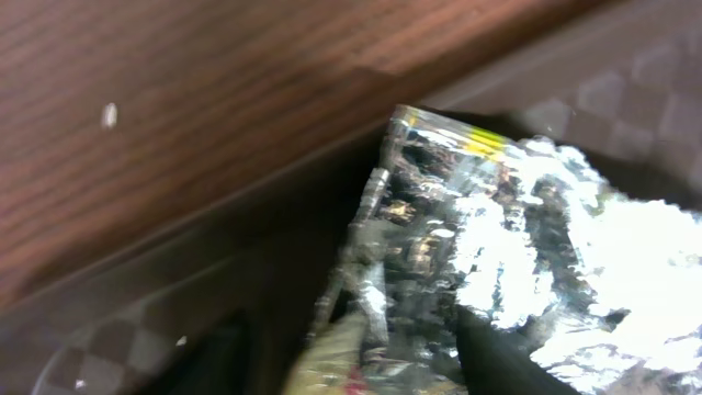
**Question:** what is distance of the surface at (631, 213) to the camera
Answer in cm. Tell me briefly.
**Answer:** 8.9 centimetres, roughly.

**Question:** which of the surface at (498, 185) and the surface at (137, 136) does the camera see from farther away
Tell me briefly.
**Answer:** The surface at (137, 136) sits farther back.

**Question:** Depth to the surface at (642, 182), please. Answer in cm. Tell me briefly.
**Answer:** 10.1 centimetres from the camera.

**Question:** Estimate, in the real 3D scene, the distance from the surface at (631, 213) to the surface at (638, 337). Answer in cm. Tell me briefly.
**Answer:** About 3.3 centimetres.

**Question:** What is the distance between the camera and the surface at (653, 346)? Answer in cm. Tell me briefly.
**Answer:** I'd say 9.3 centimetres.

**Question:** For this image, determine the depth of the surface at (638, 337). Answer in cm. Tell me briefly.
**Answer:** Looks like 9.2 centimetres.

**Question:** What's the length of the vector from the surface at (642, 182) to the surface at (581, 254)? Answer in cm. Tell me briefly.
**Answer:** Just about 3.6 centimetres.

